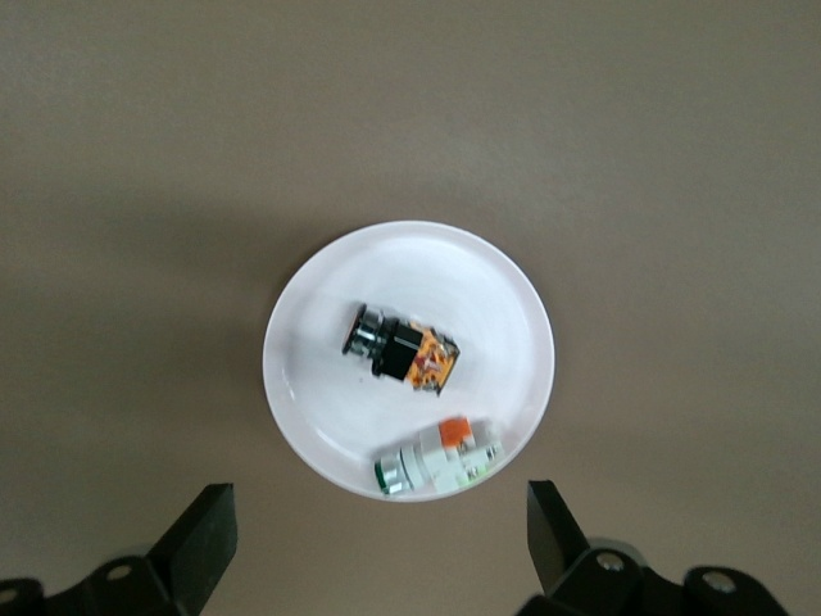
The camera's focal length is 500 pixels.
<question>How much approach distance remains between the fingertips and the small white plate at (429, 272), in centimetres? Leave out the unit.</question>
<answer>16.3</answer>
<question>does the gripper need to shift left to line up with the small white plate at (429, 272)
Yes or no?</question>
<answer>no</answer>
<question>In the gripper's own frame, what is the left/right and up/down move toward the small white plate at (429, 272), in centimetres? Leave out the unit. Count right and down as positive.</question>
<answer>[2.2, -6.5]</answer>
